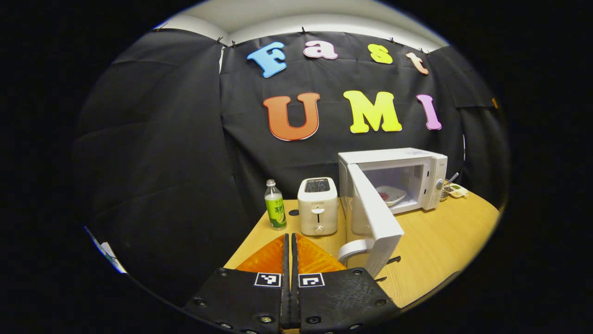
Operator: I'd like the distance from the camera to the plate located at (390,195). Give it in cm. A rough figure will do.
Robot: 49 cm
Operator: What distance separates the green-labelled bottle located at (275,206) from the camera, in cm? A rough figure will do.
Robot: 45 cm
Operator: So which is further, the spot at pixel (238,151) or the white toaster located at (318,206)?
Robot: the spot at pixel (238,151)
Operator: Tell me how far into the scene the spot at pixel (202,144) sits, measured from the camera. Give it in cm. A rough figure will do.
Robot: 59 cm
Operator: What's the depth of the spot at pixel (324,113) in this frame, in cm? A rough figure will do.
Robot: 71 cm
Operator: distance camera the spot at pixel (214,111)
Give it in cm. A rough figure will do.
Robot: 63 cm
Operator: Say how far the green-labelled bottle located at (275,206) is from the plate located at (390,195). Give it in cm. A rough figure will do.
Robot: 45 cm
